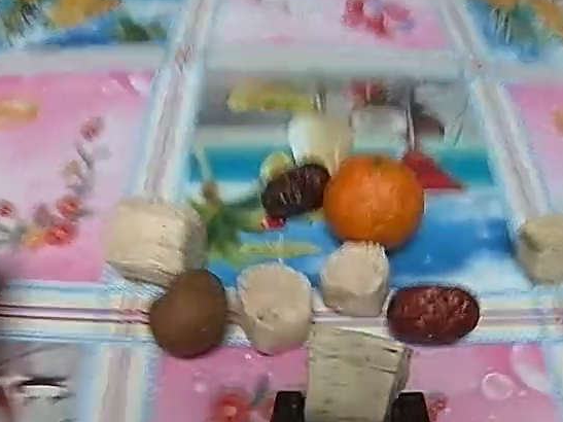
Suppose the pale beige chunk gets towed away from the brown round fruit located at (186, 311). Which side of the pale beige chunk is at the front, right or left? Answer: right
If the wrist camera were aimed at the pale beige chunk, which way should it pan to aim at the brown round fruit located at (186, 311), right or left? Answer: left
